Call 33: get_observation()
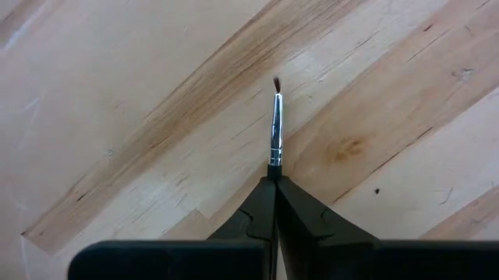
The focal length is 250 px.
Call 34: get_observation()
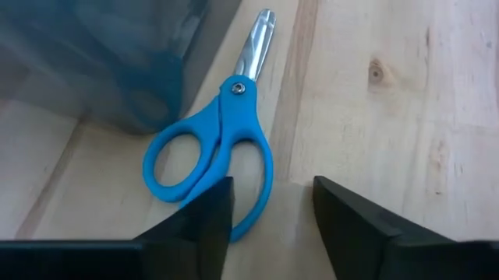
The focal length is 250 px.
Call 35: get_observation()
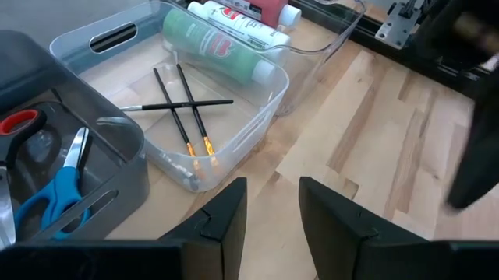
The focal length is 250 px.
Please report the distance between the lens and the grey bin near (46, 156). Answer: It's about 9.9 inches away.
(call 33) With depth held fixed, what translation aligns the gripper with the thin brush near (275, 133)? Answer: Move the gripper 0.0 inches left and 0.9 inches up.
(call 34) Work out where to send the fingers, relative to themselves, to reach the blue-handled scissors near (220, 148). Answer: The fingertips need to go 0.9 inches left, 0.7 inches up and 0.0 inches forward.
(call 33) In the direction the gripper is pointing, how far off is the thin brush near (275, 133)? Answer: I'd say 0.2 inches.
